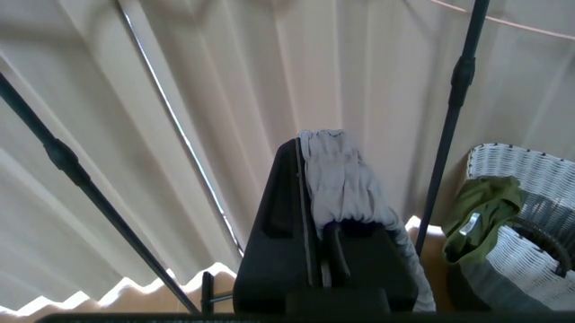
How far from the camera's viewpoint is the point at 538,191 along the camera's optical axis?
2.929 feet

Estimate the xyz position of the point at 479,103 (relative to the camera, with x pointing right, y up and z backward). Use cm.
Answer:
(53.7, 15.5, -81.0)

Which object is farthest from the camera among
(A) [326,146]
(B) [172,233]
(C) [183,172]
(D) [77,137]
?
(B) [172,233]

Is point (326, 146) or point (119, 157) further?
point (119, 157)

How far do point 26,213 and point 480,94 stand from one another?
4.393 feet

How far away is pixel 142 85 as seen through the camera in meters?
0.623

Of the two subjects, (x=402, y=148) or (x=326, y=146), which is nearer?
(x=326, y=146)

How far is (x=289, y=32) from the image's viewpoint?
65.7 cm

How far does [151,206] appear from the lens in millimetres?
888

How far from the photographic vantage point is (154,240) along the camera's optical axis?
3.138 feet

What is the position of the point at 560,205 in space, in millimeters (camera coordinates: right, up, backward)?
(815, -135, -869)

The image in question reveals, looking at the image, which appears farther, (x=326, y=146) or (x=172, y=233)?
(x=172, y=233)

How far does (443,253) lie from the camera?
2.555 feet

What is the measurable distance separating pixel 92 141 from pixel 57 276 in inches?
29.21

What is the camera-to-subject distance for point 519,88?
30.85 inches

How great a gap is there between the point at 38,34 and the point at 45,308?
1.240 metres

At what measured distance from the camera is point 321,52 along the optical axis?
0.655 m

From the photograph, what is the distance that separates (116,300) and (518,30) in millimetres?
1618

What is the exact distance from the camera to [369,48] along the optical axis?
0.721 meters

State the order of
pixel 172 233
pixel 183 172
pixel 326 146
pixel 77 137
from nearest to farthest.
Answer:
pixel 326 146 < pixel 77 137 < pixel 183 172 < pixel 172 233

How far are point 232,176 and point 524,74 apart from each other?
818mm

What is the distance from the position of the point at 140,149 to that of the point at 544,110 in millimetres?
1129

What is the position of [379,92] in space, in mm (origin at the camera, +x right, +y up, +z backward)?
(255, 180, -793)
